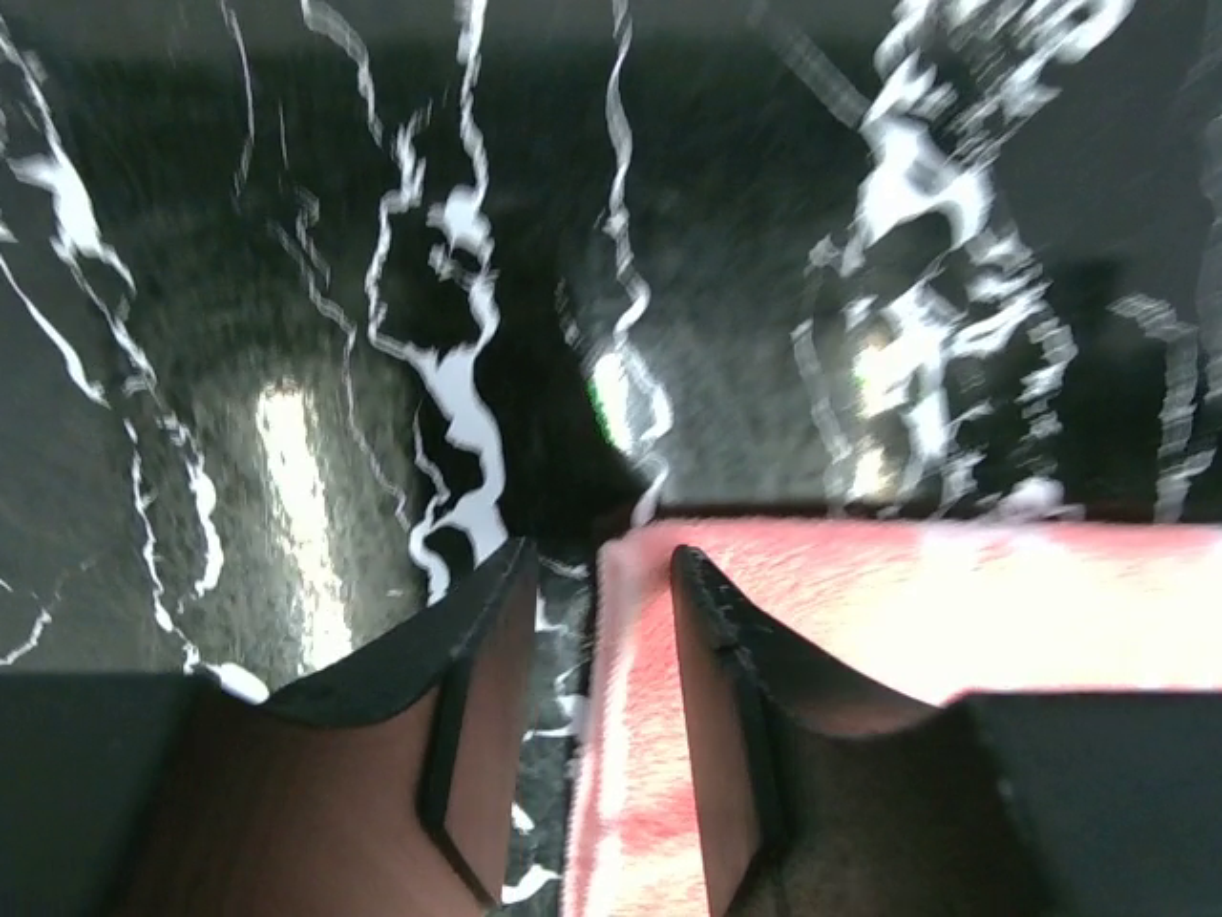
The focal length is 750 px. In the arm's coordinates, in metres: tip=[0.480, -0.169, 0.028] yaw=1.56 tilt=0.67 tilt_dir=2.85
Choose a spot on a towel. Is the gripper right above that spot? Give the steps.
Towel: at (944, 610)
Going straight down, the gripper lands at: (594, 545)
Error right in the image ≈ 0.083 m
Error up in the image ≈ -0.019 m
Image right, in the arm's axes = (cos(yaw), sin(yaw)) = (cos(1.56), sin(1.56)) = (0.011, 1.000)
Image up, in the arm's axes = (-sin(yaw), cos(yaw)) = (-1.000, 0.011)
Move = error right · image right + error up · image up = 0.083 · (0.011, 1.000) + (-0.019) · (-1.000, 0.011) = (0.020, 0.083) m
New position = tip + move = (0.480, -0.169) + (0.020, 0.083) = (0.500, -0.086) m
Distance to move = √(0.020² + 0.083²) = 0.085 m
Lined up (within 0.02 m)? 0.085 ≥ 0.02, so no
